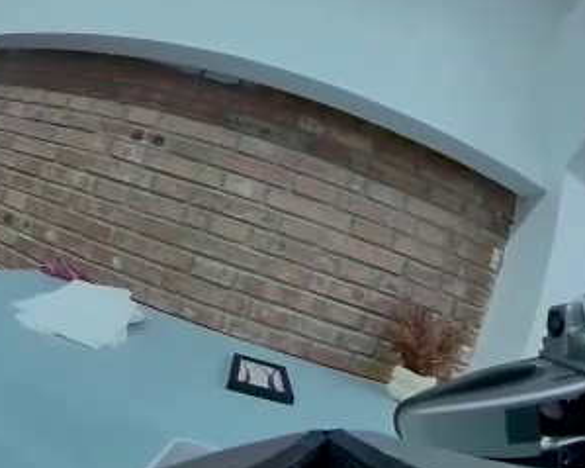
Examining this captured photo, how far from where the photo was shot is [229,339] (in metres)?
0.695

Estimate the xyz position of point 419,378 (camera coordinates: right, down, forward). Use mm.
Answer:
(285, 319, 571)

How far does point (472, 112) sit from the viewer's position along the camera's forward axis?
695 mm

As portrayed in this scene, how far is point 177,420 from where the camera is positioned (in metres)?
0.293

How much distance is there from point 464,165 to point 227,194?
2.271 feet

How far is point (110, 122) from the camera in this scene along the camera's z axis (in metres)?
0.824

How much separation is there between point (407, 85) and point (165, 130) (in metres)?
0.660

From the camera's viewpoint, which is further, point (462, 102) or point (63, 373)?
point (462, 102)

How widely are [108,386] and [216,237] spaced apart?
0.498m

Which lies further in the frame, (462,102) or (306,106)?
(306,106)

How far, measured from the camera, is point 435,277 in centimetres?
76.6

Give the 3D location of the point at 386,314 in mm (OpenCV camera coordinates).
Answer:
(254, 213, 750)

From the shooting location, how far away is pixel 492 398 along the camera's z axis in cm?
11.4

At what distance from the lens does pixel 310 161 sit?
0.808m

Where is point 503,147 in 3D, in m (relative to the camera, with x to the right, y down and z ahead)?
(0.554, -0.251, 0.683)

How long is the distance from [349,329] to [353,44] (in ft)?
2.462

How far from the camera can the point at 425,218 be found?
0.790 metres

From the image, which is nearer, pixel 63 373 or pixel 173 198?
pixel 63 373

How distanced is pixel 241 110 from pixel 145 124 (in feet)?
0.922

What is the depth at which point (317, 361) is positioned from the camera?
2.393ft

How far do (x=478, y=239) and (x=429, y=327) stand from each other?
1.214ft
